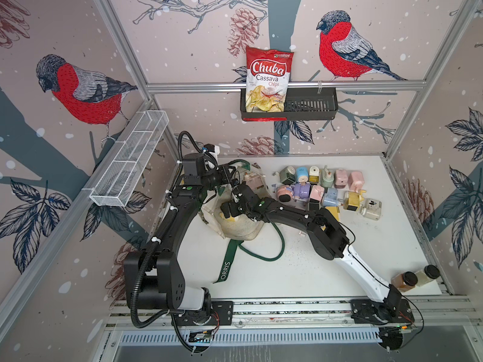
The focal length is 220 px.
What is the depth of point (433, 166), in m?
0.921
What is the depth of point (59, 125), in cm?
59.4
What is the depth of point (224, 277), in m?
0.818
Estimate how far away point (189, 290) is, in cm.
57.3
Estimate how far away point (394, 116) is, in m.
1.085
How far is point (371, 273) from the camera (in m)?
0.645
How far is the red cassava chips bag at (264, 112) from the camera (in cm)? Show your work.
Physical size ≈ 15.8 cm
Opposite edges: (245, 112), (283, 112)
Size in the image = 283 - 245 = 38 px
Distance = focal length × physical size / size in the image = 220 × 15.8 / 38 = 91.5 cm
